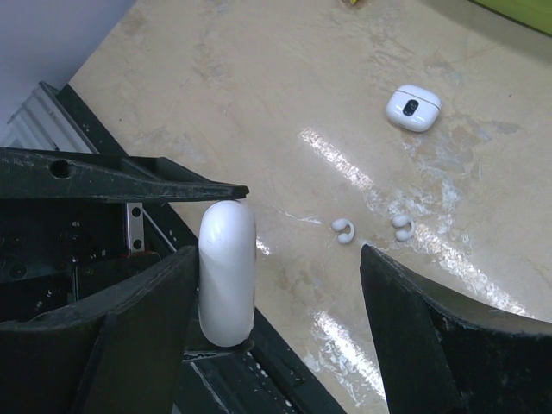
To grasp the white charging case at (412, 108), the gripper must open about 51 mm.
From the lens, the white charging case at (412, 108) is about 360 mm away.
